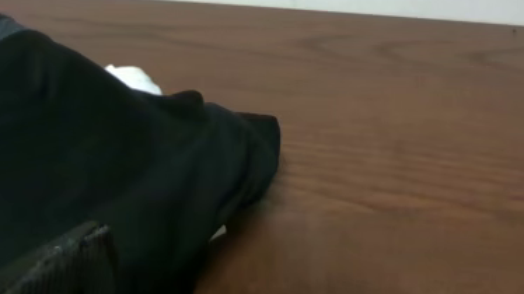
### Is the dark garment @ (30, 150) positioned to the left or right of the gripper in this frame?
I'm going with left.

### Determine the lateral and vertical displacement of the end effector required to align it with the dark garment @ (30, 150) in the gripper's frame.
The gripper should go 144 millimeters to the left and 52 millimeters down.

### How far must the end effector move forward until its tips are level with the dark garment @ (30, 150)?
109 millimeters along the approach axis.

